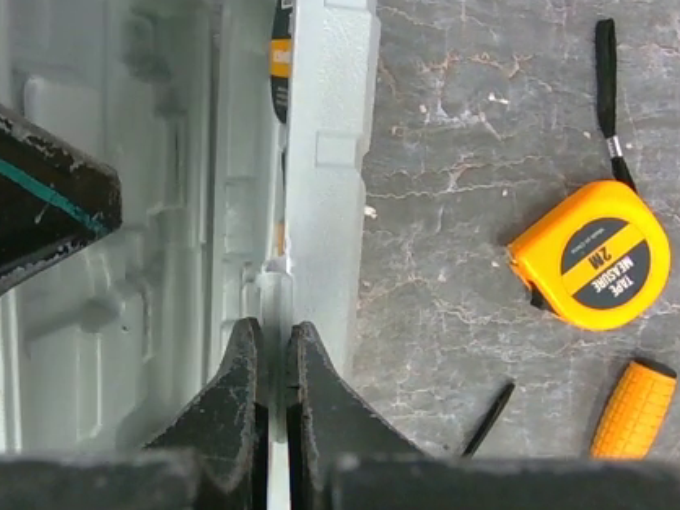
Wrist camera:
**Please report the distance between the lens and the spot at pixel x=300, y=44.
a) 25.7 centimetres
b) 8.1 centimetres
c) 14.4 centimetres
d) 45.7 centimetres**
c)

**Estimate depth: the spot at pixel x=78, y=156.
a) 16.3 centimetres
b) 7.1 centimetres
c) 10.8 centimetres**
c)

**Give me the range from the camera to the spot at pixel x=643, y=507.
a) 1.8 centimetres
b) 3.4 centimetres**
b)

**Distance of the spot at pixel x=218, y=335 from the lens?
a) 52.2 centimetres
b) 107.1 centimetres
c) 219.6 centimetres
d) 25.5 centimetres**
d)

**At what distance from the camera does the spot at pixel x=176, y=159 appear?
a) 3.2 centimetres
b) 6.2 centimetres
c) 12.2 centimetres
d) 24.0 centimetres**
d)

